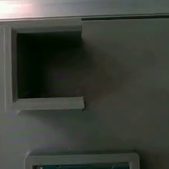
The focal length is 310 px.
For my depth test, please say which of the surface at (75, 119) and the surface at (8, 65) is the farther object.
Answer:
the surface at (75, 119)
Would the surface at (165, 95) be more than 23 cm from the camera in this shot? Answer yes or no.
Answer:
no
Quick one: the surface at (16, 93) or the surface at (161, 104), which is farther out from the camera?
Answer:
the surface at (161, 104)
